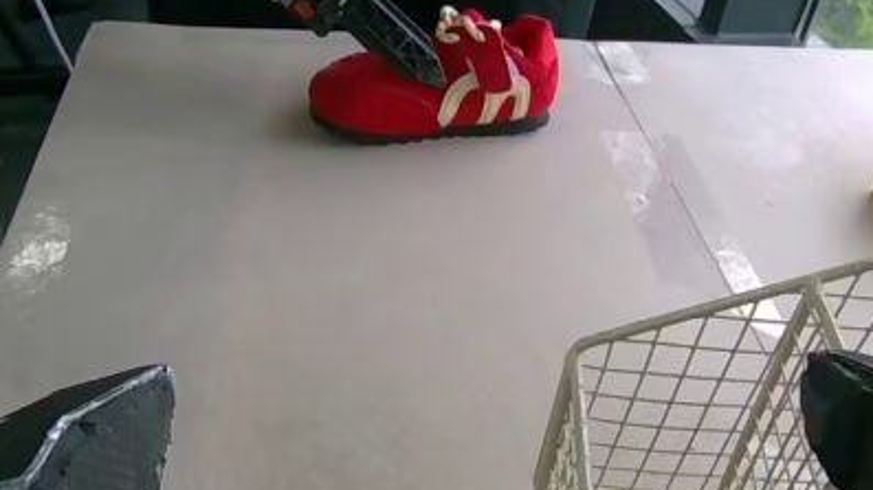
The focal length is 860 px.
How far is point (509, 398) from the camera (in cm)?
37.9
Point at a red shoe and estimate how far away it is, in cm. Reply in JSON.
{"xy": [502, 71], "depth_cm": 52.1}
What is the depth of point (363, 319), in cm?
41.3
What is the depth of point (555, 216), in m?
0.486
